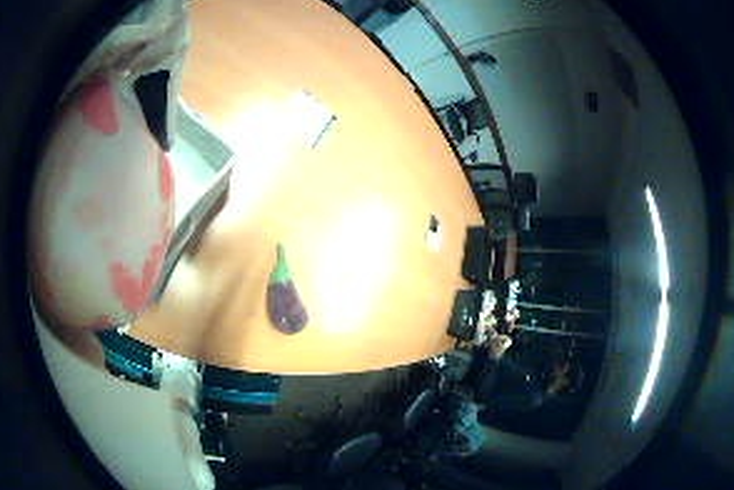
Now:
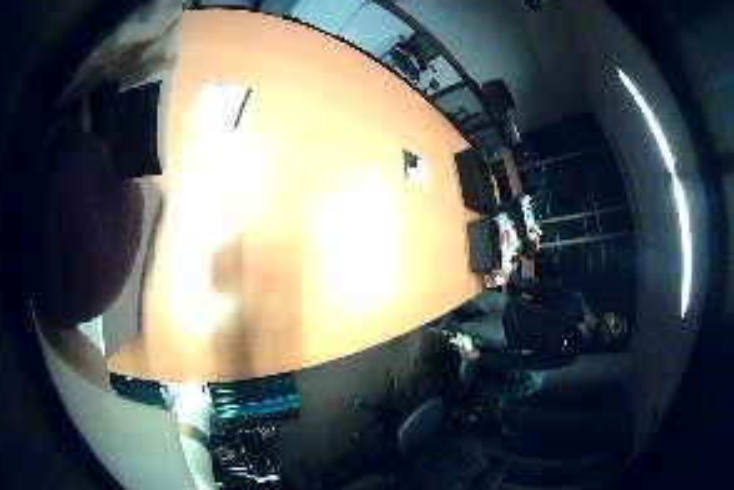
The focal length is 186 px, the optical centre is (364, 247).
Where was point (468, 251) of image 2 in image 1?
[449, 315]
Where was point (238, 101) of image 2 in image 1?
[321, 123]
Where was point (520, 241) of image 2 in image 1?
[498, 318]
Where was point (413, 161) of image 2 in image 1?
[434, 224]
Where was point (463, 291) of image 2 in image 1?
[433, 348]
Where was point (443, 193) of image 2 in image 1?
[446, 259]
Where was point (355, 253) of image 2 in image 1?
[366, 292]
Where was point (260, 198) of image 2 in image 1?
[312, 223]
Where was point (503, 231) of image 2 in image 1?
[485, 305]
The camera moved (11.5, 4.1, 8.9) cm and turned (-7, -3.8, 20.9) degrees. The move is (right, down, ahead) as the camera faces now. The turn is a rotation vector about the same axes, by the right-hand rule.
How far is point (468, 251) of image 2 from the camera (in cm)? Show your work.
In image 1: (449, 315)
Lens distortion: too large to triangulate
Depth ~ 104.8 cm
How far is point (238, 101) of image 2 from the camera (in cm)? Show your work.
In image 1: (321, 123)
Lens distortion: too large to triangulate
Depth ~ 36.9 cm
